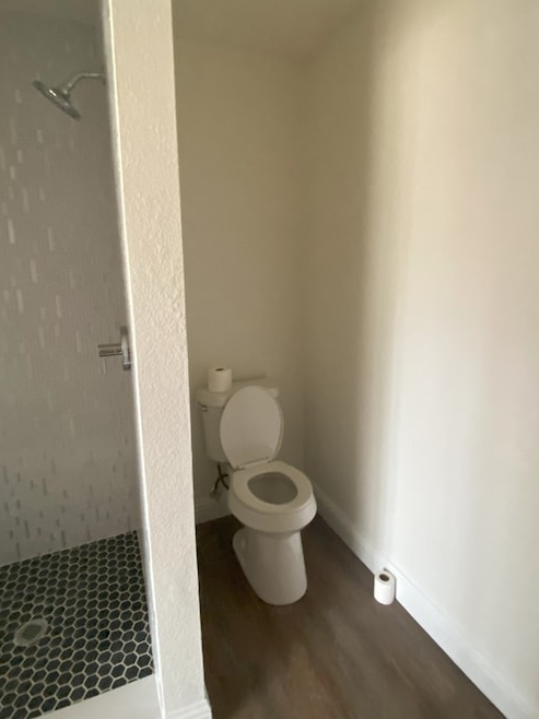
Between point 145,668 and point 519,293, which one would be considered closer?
point 519,293

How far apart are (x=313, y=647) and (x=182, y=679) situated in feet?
1.88

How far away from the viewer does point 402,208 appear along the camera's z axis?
159cm

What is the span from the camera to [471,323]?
1391 millimetres

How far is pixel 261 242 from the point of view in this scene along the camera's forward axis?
2.21 metres

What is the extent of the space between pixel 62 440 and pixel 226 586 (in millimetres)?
965

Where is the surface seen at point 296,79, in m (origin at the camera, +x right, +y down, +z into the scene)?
(0.13, -1.36, 2.10)

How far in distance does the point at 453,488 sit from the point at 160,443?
102 cm

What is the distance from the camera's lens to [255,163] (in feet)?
6.92

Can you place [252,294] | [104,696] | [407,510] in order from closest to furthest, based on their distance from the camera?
[104,696] → [407,510] → [252,294]

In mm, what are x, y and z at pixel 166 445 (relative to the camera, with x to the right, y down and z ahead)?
(-258, 212, 1116)

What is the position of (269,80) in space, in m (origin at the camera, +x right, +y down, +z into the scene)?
(0.00, -1.33, 2.04)

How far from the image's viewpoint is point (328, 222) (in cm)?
206

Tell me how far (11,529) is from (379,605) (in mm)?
1616

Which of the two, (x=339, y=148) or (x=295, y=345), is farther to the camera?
(x=295, y=345)

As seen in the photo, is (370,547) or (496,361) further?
(370,547)

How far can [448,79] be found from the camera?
134 centimetres

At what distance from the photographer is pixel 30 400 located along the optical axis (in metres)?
1.91

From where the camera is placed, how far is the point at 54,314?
1.87m

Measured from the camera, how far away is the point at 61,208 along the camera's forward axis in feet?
5.92

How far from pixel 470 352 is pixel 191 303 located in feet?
4.13

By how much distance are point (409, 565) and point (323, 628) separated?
0.41 metres

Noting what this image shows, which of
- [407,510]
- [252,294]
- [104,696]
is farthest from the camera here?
[252,294]
